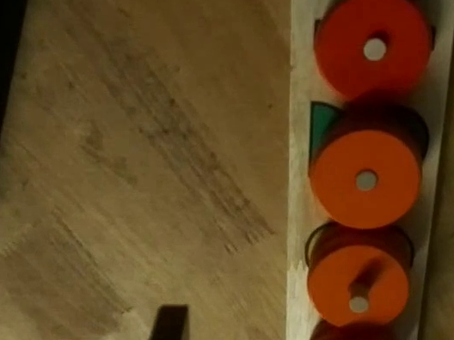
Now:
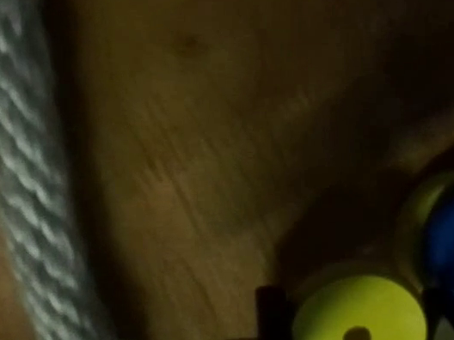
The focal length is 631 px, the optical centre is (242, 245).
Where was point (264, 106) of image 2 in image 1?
out of view
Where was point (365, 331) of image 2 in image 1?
out of view
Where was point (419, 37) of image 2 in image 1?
out of view
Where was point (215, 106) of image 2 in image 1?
out of view
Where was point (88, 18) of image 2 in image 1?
out of view
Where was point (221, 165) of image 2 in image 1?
out of view
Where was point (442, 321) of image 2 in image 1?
on the gripper
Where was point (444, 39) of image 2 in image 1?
out of view
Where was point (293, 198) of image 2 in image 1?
out of view
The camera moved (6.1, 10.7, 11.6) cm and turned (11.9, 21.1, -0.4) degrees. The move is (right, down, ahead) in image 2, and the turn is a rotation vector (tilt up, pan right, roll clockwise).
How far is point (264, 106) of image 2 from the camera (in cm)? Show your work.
Match in image 1: out of view, so can't triangulate
Depth by eye ≈ 16.2 cm
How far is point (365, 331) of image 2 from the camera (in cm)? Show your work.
Match in image 1: out of view, so can't triangulate
Depth by eye ≈ 16.1 cm
